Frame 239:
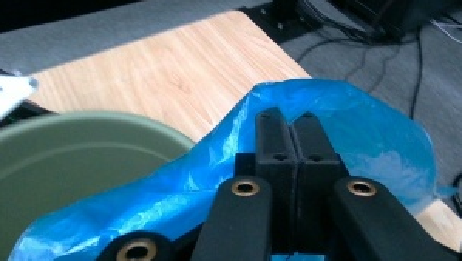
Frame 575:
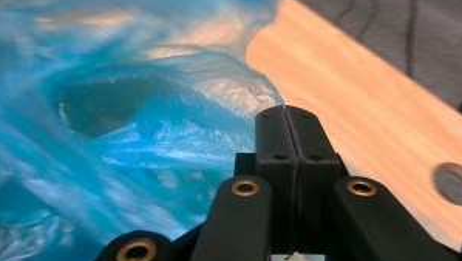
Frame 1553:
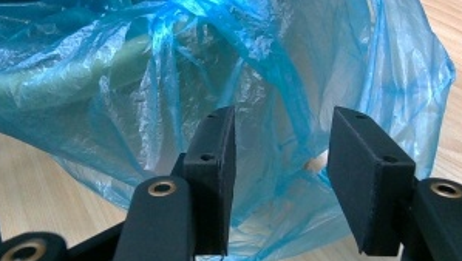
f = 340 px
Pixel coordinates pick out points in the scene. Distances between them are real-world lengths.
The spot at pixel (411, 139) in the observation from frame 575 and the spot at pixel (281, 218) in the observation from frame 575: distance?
351 mm.
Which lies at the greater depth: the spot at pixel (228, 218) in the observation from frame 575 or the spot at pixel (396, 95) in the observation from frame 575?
The spot at pixel (396, 95) in the observation from frame 575.
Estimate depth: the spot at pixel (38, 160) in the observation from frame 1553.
373 mm.
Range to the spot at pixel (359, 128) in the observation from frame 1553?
88 mm.
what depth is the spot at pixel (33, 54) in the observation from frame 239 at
1421 mm.
